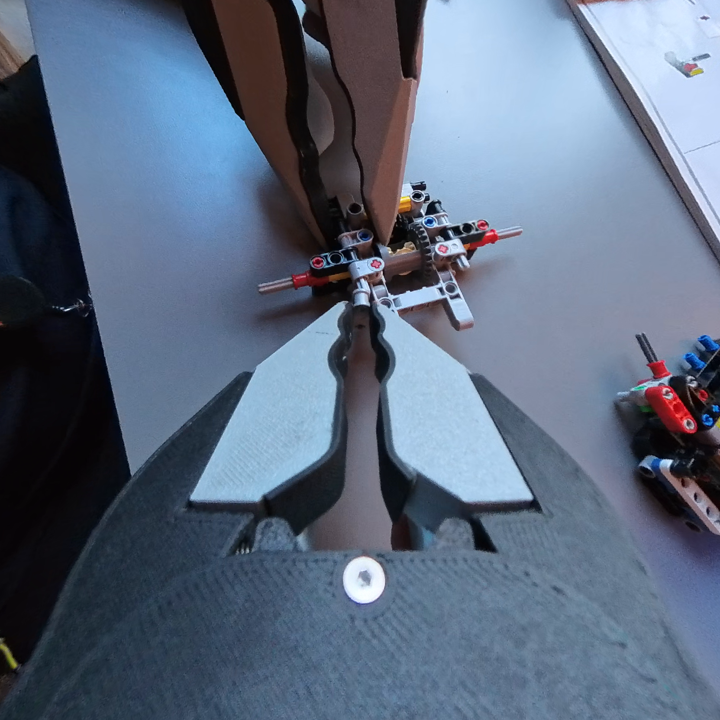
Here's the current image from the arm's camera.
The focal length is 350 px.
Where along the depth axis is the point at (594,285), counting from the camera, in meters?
0.193 meters

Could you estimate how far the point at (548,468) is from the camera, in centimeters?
7.1 centimeters

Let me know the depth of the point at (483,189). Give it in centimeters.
19.4 centimeters

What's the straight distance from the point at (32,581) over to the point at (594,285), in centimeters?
37.8 centimeters

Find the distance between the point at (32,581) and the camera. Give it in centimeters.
22.4 centimeters

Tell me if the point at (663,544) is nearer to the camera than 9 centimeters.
no

